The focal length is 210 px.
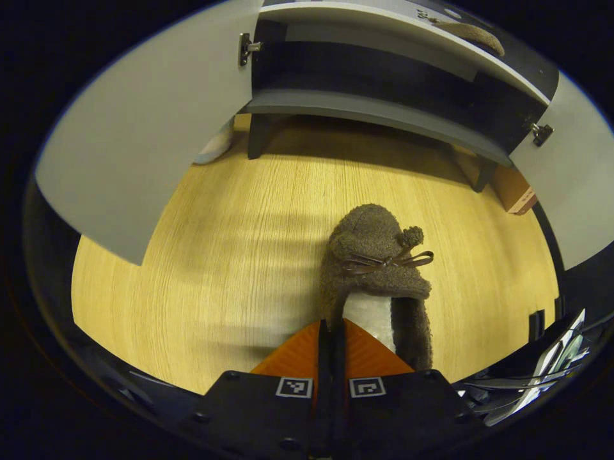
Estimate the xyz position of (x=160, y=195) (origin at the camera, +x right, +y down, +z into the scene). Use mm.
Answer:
(-110, -29, 123)

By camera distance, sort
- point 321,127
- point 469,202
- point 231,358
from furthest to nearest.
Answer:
point 321,127 > point 469,202 > point 231,358

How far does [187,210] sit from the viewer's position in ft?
0.884

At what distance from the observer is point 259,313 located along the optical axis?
205 millimetres

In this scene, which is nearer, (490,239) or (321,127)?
(490,239)

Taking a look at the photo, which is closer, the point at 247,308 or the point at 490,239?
the point at 247,308

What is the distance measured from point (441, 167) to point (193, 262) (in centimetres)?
48.1

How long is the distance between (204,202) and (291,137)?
210 millimetres

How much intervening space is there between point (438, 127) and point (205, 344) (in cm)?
44.7

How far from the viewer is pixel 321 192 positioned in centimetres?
29.2

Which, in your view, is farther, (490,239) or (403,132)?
(403,132)

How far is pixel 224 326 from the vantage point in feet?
0.637

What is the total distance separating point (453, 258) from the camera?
9.53 inches

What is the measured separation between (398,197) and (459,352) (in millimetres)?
284

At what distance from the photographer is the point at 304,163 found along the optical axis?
1.059 ft

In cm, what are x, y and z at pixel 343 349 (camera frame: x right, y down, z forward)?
(1.9, 7.7, 9.6)

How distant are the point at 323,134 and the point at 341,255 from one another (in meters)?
0.319

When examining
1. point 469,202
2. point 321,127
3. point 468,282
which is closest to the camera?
point 468,282

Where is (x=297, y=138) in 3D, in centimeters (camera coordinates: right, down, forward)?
(-2.3, -19.9, 35.6)

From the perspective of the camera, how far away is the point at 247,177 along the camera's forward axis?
11.97 inches

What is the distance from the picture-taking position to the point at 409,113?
8.89 inches

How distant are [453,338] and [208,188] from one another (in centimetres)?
43.3

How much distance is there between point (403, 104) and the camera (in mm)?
242
